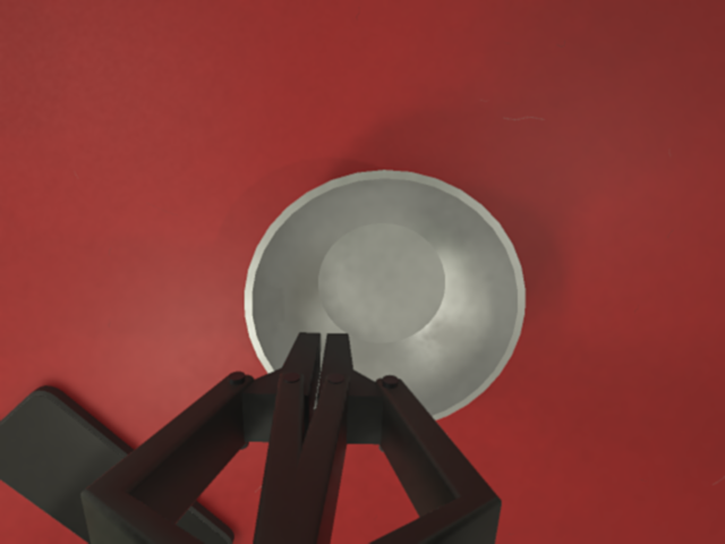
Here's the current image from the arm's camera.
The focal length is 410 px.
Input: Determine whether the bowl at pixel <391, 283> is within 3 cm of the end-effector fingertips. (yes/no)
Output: no
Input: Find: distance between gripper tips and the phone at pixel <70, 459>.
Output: 7.7 in from the fingertips.
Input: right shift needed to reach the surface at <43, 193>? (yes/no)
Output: no
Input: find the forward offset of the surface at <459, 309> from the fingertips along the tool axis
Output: 2.1 in forward.
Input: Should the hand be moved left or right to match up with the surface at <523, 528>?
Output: Hmm, right.
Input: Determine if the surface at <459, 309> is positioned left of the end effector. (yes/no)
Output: no
